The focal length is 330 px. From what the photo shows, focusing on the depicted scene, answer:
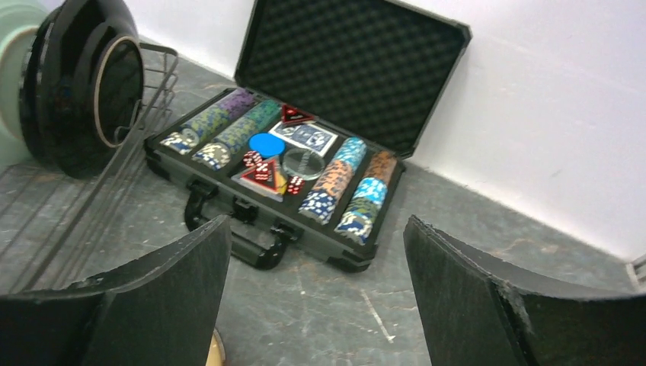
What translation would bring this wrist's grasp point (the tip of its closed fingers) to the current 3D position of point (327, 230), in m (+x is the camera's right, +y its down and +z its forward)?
(0.009, 0.039, 0.246)

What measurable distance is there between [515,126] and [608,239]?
0.876 feet

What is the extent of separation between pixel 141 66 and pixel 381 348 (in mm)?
467

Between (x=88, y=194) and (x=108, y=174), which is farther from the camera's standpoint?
(x=108, y=174)

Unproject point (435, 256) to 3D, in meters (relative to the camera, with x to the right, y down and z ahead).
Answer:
(0.038, 0.024, 0.108)

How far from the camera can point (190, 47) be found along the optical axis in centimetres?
70.7

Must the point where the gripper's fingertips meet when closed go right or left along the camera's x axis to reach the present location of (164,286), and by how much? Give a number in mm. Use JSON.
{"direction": "left", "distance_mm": 39}

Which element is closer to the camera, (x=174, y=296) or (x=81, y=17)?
(x=174, y=296)

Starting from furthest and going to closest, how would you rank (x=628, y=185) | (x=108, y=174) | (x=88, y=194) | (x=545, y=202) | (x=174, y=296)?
(x=545, y=202) > (x=628, y=185) > (x=108, y=174) > (x=88, y=194) > (x=174, y=296)

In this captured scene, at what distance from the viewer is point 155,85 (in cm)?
61.5

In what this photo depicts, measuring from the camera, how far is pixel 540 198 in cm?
57.9

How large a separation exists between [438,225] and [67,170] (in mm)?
498

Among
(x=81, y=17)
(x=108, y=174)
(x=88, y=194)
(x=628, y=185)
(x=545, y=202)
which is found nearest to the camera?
(x=81, y=17)

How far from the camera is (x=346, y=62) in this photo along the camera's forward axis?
20.75 inches

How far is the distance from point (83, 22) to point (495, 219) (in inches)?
24.48

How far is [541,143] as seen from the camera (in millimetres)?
528

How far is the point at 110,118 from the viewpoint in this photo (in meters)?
0.390

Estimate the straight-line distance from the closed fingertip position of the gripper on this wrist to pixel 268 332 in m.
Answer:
0.259

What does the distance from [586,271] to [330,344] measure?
0.442 metres

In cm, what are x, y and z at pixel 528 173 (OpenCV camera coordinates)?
(35.6, -1.8, 56.3)

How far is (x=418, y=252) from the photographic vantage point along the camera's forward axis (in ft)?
0.413

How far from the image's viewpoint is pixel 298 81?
55.9cm

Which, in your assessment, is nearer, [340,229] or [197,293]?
[197,293]

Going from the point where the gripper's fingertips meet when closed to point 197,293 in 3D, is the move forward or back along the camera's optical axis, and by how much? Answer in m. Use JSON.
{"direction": "back", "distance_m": 0.044}

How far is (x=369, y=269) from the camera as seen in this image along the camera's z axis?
43.8 centimetres

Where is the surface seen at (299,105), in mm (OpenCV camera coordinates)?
(-37, -134, 564)

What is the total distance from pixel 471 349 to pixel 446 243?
32 millimetres
